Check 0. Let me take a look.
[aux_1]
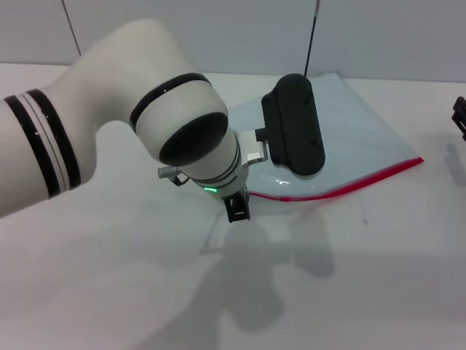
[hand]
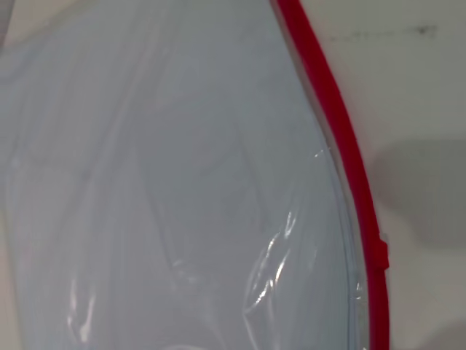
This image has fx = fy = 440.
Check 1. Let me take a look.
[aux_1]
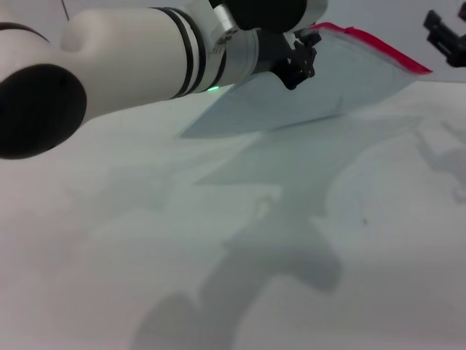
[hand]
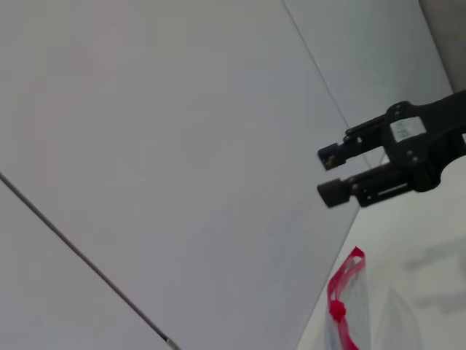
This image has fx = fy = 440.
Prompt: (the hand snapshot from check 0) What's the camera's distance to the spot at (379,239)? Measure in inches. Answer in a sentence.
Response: From the lens, the spot at (379,239) is about 8.2 inches away.

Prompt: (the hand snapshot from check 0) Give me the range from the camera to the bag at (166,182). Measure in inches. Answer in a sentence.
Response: The bag at (166,182) is at a depth of 10.3 inches.

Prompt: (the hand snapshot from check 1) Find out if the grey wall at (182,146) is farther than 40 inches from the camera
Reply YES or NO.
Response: NO

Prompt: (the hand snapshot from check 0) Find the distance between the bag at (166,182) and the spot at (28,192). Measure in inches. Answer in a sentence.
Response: The real-world distance between the bag at (166,182) and the spot at (28,192) is approximately 4.3 inches.

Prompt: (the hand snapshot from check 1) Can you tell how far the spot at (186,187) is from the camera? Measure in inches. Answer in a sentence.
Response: Along the camera's viewing axis, the spot at (186,187) is 16.8 inches out.

